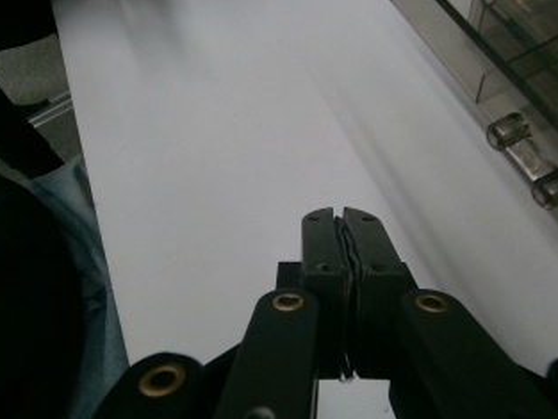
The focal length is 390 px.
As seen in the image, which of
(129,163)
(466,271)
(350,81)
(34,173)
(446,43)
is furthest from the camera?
(34,173)

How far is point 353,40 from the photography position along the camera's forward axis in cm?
27.5

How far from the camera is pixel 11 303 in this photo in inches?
11.83

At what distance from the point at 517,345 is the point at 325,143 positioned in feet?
0.505

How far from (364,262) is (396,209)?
14.9 cm

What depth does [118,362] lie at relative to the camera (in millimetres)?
339

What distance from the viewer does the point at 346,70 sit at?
0.875 ft

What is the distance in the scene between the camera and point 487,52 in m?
0.130

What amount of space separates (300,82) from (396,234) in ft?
0.426

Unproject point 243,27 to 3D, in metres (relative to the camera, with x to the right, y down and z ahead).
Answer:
(-0.028, -0.146, 0.311)

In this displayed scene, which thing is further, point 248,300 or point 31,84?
point 31,84

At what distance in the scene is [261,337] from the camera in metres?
0.062

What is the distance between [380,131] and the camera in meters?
0.242

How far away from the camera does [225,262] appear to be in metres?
0.239

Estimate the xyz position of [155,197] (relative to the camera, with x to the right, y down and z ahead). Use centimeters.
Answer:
(-8.5, -0.9, 27.3)

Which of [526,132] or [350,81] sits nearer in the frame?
[526,132]

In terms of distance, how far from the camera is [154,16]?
13.69 inches

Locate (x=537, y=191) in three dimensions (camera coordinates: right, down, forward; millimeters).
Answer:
(84, -6, 121)

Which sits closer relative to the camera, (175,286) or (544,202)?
(544,202)

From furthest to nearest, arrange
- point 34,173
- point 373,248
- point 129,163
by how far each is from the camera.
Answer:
point 34,173 > point 129,163 > point 373,248

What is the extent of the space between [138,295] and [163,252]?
3.0cm

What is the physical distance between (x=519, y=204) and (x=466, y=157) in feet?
0.127

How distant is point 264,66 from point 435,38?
0.506ft
